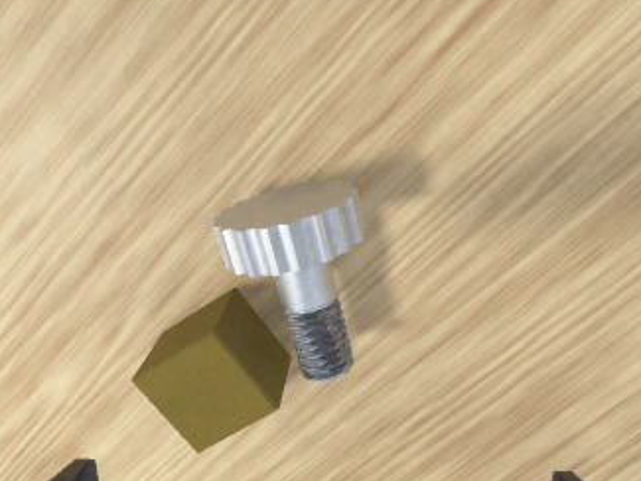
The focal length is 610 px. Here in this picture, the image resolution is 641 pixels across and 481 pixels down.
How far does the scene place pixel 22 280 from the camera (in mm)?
244

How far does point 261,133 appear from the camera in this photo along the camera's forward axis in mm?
217

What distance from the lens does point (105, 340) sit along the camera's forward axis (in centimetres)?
25.1

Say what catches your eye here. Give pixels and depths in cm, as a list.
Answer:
- bolt (300, 241): 17.9 cm
- block (215, 371): 20.8 cm

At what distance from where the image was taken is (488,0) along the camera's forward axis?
196mm

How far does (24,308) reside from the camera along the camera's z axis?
248mm

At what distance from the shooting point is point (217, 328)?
20.7cm

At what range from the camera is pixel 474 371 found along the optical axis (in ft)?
0.794

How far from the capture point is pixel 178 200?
227 mm
